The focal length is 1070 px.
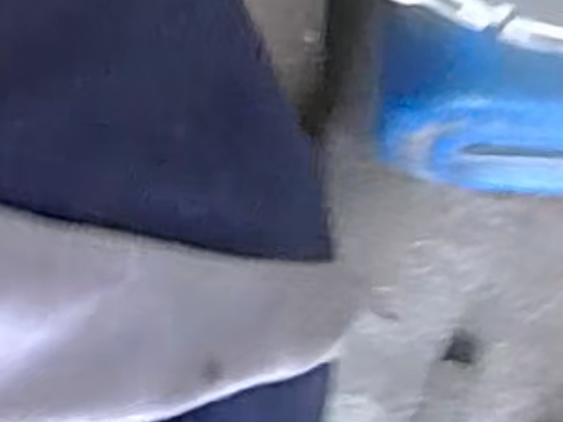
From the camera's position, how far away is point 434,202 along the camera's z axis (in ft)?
2.983

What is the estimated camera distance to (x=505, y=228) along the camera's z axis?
89.8cm

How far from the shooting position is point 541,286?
2.918 feet

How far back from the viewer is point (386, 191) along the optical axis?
0.918m

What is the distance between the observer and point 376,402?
874 millimetres

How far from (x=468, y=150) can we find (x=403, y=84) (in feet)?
0.305

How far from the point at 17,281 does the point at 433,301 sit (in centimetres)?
73.6

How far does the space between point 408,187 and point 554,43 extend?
281 millimetres

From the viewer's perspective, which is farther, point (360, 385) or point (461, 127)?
point (360, 385)

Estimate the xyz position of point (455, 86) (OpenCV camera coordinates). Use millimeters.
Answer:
(112, -80, 680)

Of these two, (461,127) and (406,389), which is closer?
(461,127)

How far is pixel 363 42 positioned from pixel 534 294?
0.316 meters

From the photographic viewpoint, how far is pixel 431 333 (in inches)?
34.92

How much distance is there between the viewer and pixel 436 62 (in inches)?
26.57

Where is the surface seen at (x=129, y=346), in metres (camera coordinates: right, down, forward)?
(-0.030, 0.027, 0.221)

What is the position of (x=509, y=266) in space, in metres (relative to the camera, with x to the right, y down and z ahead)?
(0.193, 0.047, 0.896)

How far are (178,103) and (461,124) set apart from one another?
1.550 feet

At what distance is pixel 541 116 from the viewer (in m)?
0.685

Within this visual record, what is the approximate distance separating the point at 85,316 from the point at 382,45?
1.636 feet

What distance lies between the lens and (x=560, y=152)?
748 mm
